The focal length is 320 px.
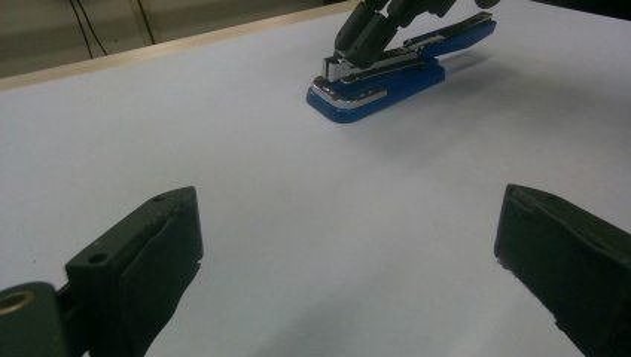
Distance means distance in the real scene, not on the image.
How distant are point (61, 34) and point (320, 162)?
1.295 metres

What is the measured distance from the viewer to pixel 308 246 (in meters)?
0.174

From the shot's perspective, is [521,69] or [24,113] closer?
[24,113]

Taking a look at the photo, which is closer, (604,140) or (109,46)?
(604,140)

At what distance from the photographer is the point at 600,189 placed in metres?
0.203

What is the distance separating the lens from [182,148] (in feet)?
0.772

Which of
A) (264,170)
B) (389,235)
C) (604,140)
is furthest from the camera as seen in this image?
(604,140)

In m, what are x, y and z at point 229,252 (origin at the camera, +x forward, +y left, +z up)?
(0.171, 0.046, -0.039)

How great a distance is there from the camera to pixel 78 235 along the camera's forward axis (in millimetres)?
179

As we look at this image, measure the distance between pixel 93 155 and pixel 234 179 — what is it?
10.9 cm

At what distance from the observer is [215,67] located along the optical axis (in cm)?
33.1

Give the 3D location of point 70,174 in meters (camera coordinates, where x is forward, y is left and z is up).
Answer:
(0.214, 0.164, 0.003)

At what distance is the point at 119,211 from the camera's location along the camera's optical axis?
0.627 feet

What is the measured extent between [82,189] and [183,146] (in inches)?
2.69

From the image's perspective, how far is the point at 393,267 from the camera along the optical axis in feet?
0.539

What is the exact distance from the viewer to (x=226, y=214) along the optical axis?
0.190m

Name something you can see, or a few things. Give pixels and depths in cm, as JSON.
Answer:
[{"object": "stapler", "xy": [380, 88], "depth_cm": 26.6}]

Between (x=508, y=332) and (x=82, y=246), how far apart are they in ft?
0.702
